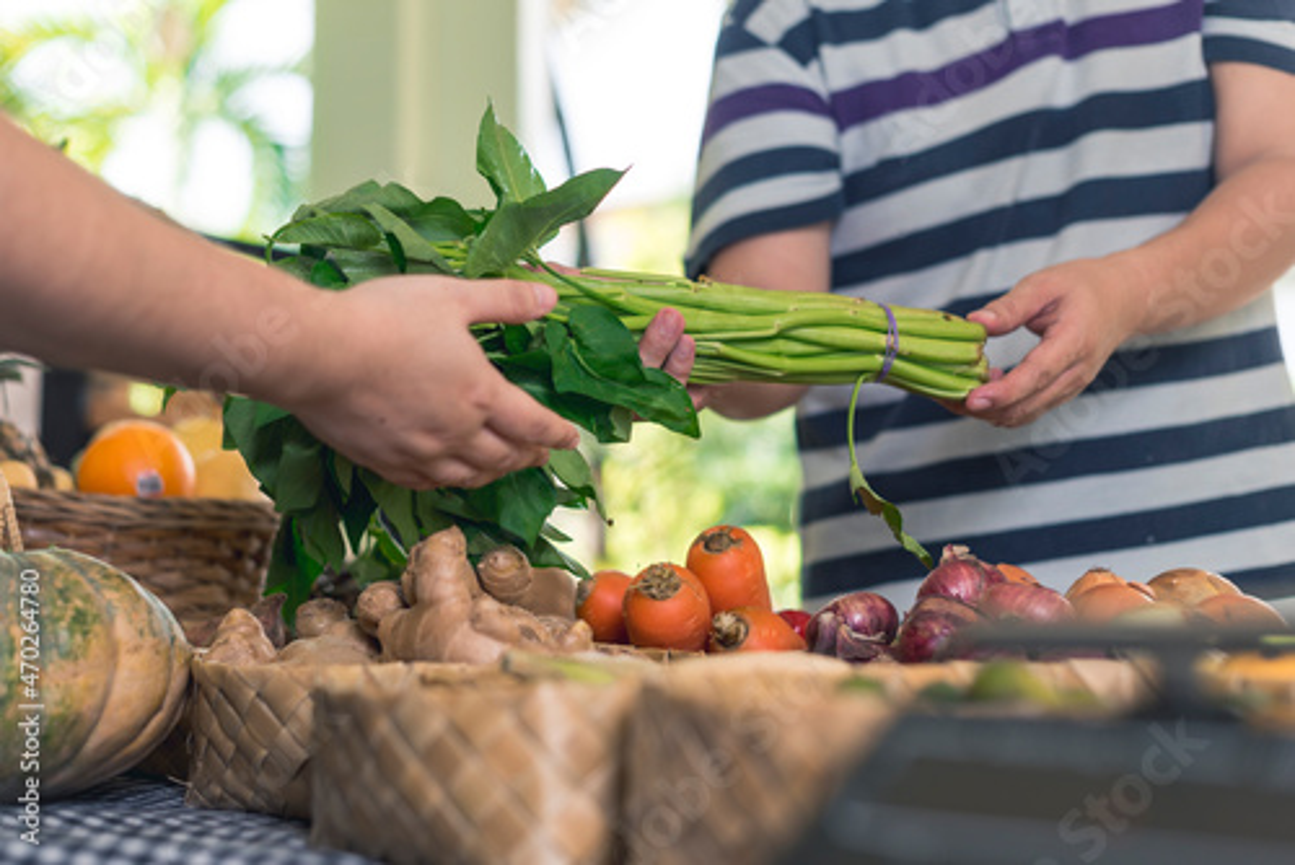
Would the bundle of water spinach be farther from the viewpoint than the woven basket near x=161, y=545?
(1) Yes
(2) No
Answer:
2
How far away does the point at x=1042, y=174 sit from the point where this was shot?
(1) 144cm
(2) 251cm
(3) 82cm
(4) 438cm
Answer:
1
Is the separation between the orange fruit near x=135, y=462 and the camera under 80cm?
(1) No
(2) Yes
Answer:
1
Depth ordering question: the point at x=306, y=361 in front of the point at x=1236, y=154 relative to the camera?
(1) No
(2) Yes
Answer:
2
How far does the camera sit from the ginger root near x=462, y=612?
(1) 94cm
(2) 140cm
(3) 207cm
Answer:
1
